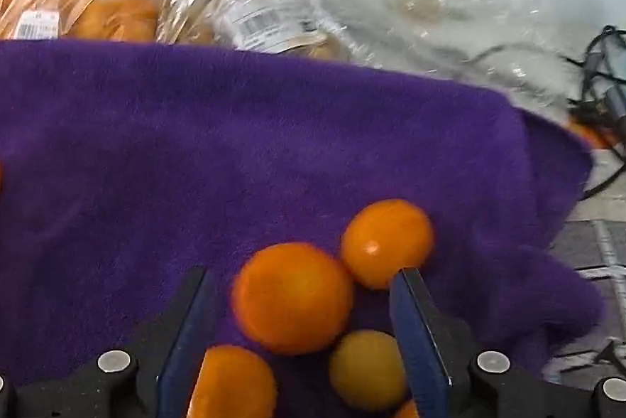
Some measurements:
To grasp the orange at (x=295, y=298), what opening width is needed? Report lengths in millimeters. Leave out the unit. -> 41
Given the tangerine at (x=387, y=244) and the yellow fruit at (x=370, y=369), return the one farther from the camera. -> tangerine
